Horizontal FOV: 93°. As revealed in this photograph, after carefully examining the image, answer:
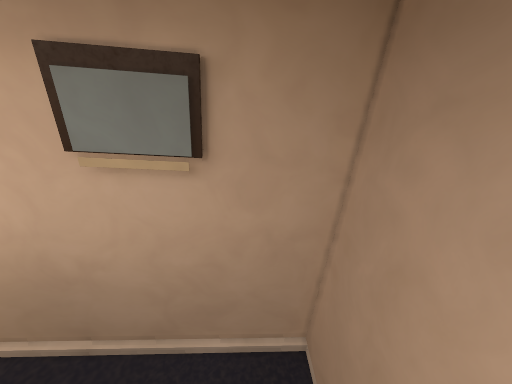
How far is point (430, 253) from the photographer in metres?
0.840

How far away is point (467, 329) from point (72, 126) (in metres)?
1.703

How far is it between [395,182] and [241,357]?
1.915 m

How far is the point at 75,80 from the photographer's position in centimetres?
106.6

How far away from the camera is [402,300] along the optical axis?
0.968 m

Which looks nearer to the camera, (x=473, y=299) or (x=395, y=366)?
(x=473, y=299)

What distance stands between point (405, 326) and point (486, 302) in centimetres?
37.5

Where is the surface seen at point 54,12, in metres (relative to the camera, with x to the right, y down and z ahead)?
(-0.835, -0.744, 1.007)

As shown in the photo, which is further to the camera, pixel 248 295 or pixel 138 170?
pixel 248 295

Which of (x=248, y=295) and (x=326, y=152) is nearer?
(x=326, y=152)

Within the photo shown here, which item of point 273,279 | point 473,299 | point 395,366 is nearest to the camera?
point 473,299

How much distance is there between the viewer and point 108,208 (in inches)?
57.00

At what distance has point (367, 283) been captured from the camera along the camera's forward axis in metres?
1.220

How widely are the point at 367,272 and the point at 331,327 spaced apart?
64.8cm

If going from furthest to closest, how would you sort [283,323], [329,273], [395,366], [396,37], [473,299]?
[283,323] > [329,273] > [396,37] > [395,366] > [473,299]

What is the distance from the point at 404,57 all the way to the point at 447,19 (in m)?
0.204

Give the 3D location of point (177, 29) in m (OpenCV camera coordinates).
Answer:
(-0.343, -0.709, 1.060)

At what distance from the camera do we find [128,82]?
1.082 meters

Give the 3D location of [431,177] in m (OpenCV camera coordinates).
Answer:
(0.613, -0.051, 0.848)

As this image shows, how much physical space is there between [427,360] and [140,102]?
152.8 cm

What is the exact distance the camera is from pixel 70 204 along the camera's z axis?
142.0 centimetres

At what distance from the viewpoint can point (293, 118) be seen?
4.162 ft

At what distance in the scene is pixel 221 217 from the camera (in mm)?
1527
